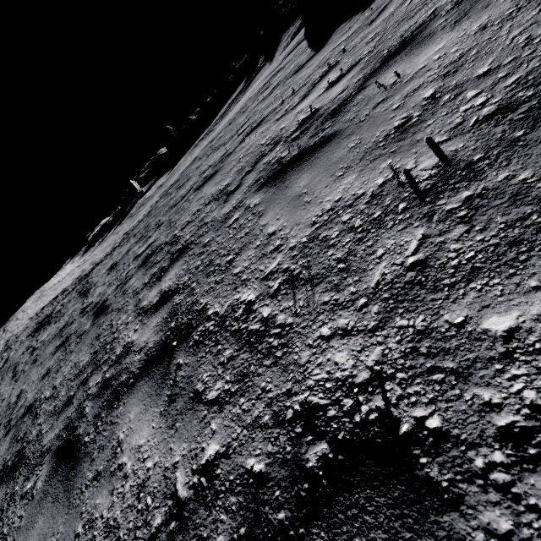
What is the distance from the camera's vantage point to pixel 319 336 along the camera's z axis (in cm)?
146

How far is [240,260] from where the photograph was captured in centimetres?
271

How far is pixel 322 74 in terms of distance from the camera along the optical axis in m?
5.02

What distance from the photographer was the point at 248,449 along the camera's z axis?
4.45 ft

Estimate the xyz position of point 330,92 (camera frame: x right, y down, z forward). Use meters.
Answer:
(0.87, -2.58, 3.92)

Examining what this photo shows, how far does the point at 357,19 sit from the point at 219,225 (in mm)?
5827

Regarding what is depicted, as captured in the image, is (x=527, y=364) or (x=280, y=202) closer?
(x=527, y=364)

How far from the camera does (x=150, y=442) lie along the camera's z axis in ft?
6.51

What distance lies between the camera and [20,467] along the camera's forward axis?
3955 mm

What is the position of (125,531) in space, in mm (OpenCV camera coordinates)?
(-872, 1568, 1627)

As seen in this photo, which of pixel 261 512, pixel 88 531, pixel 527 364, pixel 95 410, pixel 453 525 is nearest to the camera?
pixel 453 525

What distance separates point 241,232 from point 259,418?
2131mm

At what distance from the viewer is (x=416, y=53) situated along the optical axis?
2664 millimetres

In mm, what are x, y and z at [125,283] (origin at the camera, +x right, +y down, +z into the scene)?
(-3456, 312, 6449)

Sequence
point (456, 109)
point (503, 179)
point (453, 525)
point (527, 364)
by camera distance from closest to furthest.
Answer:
point (453, 525) < point (527, 364) < point (503, 179) < point (456, 109)

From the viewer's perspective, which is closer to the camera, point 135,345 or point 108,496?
point 108,496

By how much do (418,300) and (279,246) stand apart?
132 centimetres

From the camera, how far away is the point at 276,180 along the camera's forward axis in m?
3.31

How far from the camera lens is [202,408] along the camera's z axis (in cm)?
179

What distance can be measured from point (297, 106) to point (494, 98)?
3908 mm

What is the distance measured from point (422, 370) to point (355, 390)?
26cm

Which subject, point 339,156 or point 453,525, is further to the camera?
point 339,156

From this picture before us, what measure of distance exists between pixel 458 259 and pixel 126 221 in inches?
1283
